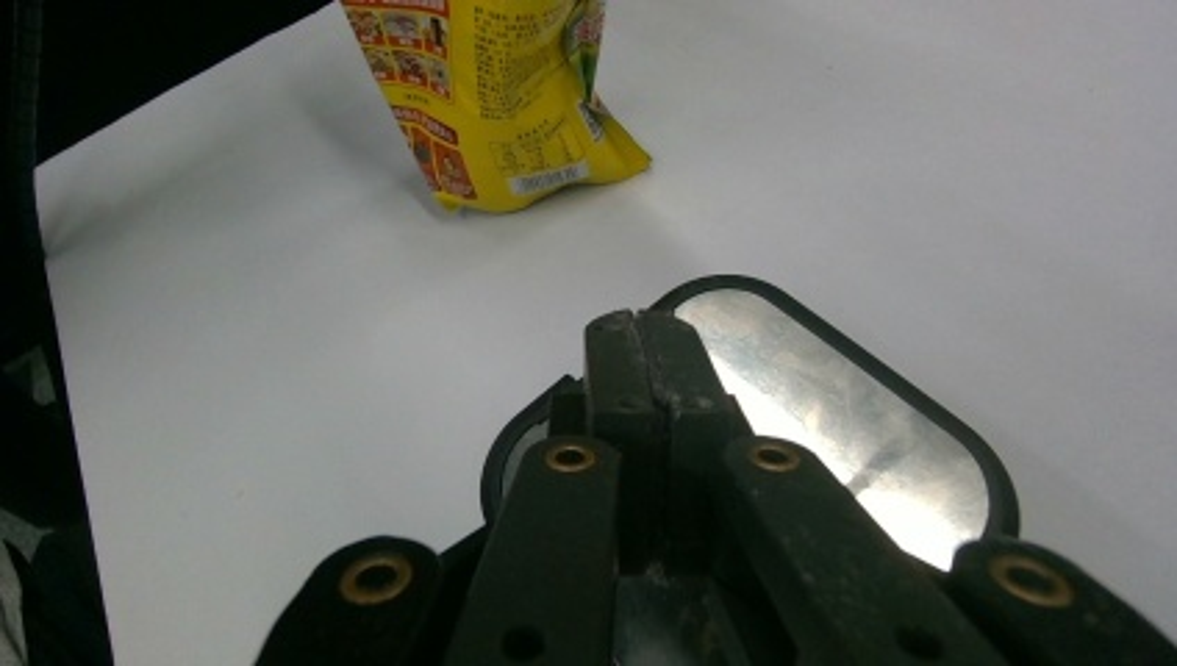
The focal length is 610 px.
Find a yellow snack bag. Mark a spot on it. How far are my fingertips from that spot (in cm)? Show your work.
Where the fingertips would meet: pixel (635, 367), depth ≈ 11.2 cm
Yellow snack bag: pixel (484, 62), depth ≈ 20.4 cm
Ahead = object depth - fingertip depth = 20.4 - 11.2 = 9.2 cm
Right of the fingertips ≈ -4.4 cm
Down from the fingertips ≈ -9.8 cm
Total distance = sqrt(ahead^2 + right^2 + down^2) = sqrt(9.2^2 + (-4.4)^2 + (-9.8)^2) = 14.1 cm
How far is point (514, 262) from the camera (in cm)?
26.0
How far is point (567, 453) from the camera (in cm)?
7.5
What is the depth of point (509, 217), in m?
0.28
